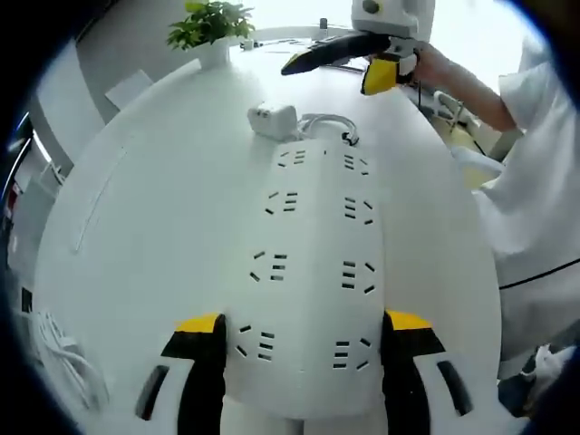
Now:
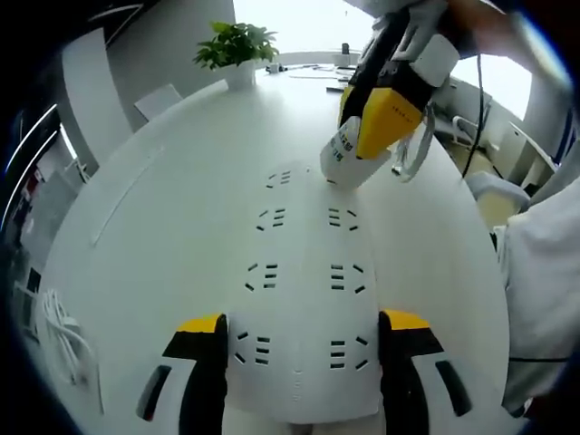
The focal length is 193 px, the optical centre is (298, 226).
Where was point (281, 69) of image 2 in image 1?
[256, 45]
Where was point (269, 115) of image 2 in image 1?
[247, 93]
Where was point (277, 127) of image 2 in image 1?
[257, 105]
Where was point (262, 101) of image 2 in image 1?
[238, 80]
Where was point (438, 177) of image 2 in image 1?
[426, 156]
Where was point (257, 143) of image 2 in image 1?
[238, 124]
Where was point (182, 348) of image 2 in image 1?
on the gripper
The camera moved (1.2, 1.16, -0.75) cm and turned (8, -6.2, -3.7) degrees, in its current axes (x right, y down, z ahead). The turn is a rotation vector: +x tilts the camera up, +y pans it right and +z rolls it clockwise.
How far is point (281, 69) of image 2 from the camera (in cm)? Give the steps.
Same point in image 1: (256, 45)
Lens distortion: too large to triangulate
Depth: about 93.1 cm
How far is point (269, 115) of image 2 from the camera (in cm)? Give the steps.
Same point in image 1: (247, 93)
Lens distortion: too large to triangulate
Depth: about 35.3 cm
